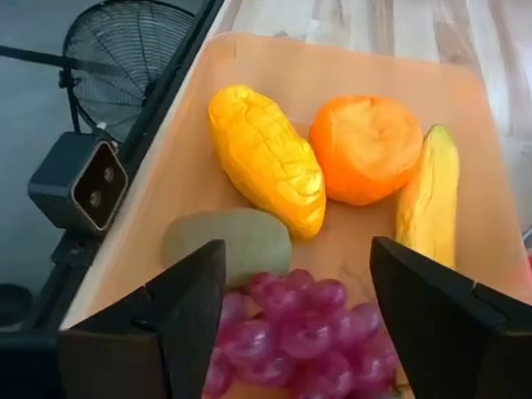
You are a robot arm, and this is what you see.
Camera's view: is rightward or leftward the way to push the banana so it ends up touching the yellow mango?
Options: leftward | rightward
leftward
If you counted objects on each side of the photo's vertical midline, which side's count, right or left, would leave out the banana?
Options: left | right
left
